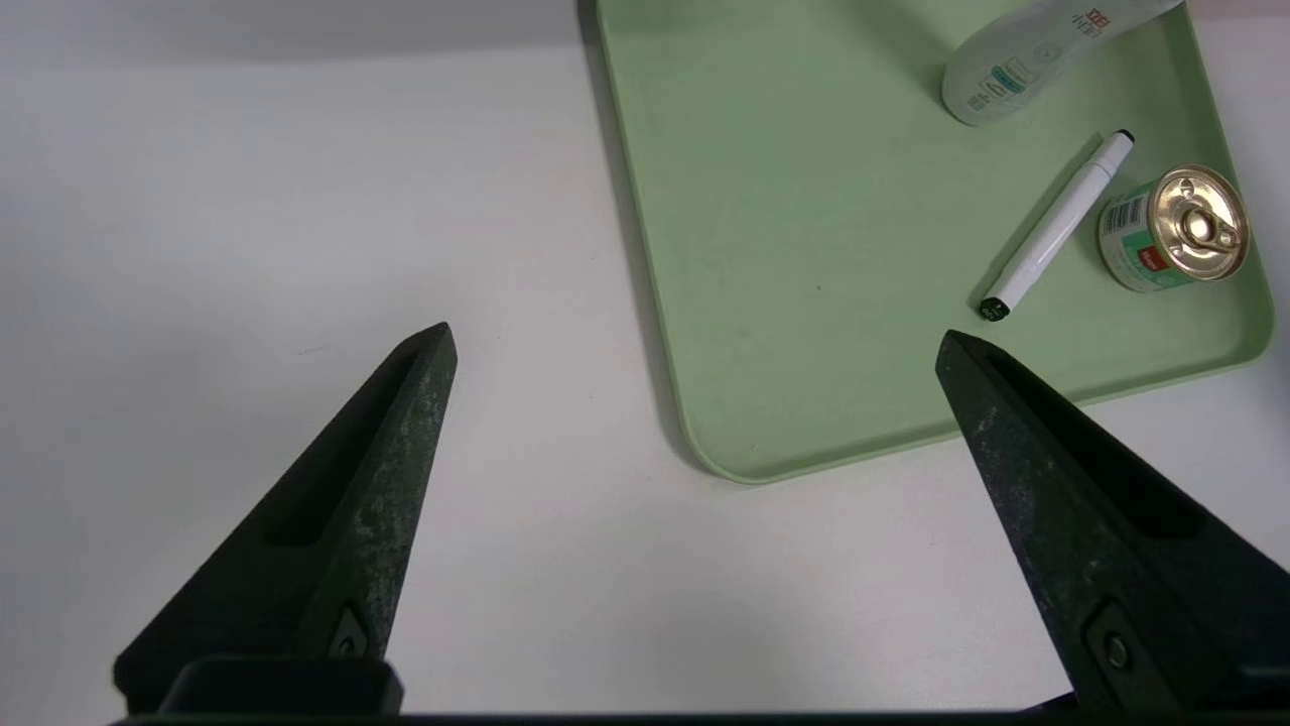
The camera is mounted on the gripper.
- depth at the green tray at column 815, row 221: 33.1 cm
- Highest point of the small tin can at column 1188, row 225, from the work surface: 3.8 cm
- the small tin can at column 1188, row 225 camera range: 34.6 cm
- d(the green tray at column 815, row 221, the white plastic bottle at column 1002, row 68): 11.9 cm
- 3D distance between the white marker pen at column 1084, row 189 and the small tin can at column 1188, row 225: 5.4 cm
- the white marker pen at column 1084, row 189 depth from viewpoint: 35.9 cm
